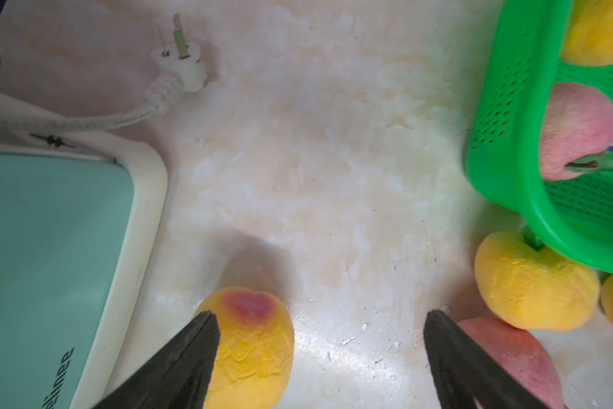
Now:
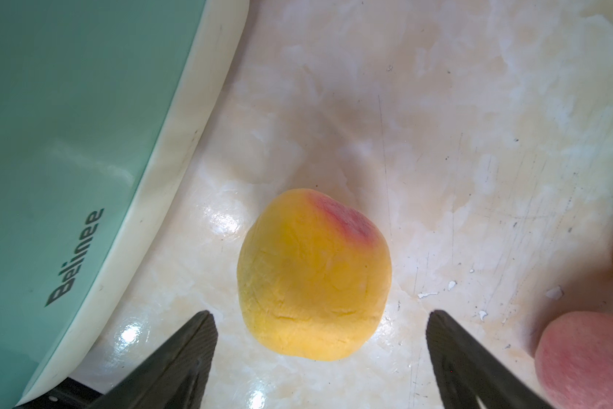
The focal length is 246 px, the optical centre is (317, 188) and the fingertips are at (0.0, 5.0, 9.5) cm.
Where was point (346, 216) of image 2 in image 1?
[250, 303]
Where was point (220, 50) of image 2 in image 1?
[149, 214]
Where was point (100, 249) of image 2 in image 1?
[72, 379]
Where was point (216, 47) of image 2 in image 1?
[146, 214]
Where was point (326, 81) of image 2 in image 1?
[232, 205]
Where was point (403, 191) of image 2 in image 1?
[306, 265]
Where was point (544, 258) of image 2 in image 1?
[426, 286]
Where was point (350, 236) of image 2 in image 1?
[247, 319]
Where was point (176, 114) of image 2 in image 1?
[122, 265]
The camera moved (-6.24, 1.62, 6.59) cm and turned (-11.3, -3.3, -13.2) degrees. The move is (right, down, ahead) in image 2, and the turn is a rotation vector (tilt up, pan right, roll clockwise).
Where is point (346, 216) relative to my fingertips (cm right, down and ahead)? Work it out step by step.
In image 1: (250, 303)
Lens distortion: small
Corrected for the turn = (250, 303) rotated by (11.3, 3.3, 13.2) degrees = (251, 232)
Shift in x = 251 - 346 = -95 px
Pixels from centre = 251 - 317 = -66 px
Depth = (focal length * move right - pixels from centre * move ahead) / shift = (246 * (-6.24) - (-66) * 6.59) / (-95) = (-1535.04 - (-434.94)) / (-95) = -1100.1 / (-95) = 11.6 cm
Right of the camera = (x - centre x) * depth / focal length = (346 - 317) * 11.6 / 246 = 1.4 cm
Down from the camera = (y - centre y) * depth / focal length = (216 - 188) * 11.6 / 246 = 1.3 cm
From the fingertips = (right, down, depth) - fingertips = (1.4, 1.3, 11.6) - (0.0, 5.0, 9.5) = (1.4, -3.7, 2.1) cm
Between the fingers? no
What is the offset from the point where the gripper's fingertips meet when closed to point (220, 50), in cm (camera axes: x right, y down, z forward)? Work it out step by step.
In image 1: (149, 214)
Lens distortion: small, but non-square pixels can throw off triangulation
Depth: about 11.8 cm
Right of the camera: about -4.7 cm
Down from the camera: about -6.2 cm
From the fingertips = (right, down, depth) - fingertips = (-4.7, -6.2, 11.8) - (0.0, 5.0, 9.5) = (-4.7, -11.2, 2.3) cm
Between the fingers? no
